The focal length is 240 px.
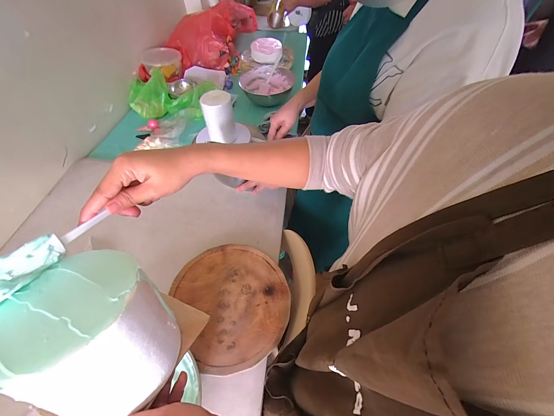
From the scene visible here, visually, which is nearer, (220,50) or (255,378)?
(255,378)

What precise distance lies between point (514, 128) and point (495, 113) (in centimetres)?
1.8

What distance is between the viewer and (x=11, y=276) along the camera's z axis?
21.1cm

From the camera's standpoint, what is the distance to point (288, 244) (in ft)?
2.277

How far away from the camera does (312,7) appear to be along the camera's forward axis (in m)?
1.334

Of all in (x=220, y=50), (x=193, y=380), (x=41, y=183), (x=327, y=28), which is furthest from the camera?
(x=327, y=28)

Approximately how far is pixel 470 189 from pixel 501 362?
0.111 meters

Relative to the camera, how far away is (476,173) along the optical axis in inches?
6.92

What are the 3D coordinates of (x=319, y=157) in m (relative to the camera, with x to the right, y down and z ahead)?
(0.062, -0.074, 0.354)

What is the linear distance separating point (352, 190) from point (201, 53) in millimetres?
1176

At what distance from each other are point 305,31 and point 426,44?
137.2cm

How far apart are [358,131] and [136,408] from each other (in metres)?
0.400

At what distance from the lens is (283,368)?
0.461 m

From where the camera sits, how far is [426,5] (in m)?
0.376

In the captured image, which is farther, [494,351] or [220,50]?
[220,50]

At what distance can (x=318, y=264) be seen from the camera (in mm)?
778

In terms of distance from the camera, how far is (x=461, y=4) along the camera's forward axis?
1.159 ft

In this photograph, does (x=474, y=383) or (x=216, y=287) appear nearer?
(x=474, y=383)

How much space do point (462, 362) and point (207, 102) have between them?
0.817 meters

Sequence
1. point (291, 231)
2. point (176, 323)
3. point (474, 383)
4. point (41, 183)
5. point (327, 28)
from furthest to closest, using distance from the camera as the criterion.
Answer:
point (327, 28)
point (41, 183)
point (291, 231)
point (176, 323)
point (474, 383)

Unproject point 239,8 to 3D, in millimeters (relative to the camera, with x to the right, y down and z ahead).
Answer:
(-205, -1077, 1311)

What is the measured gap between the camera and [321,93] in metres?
0.544

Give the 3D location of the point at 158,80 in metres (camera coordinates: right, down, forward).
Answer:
(-0.486, -0.522, 0.992)
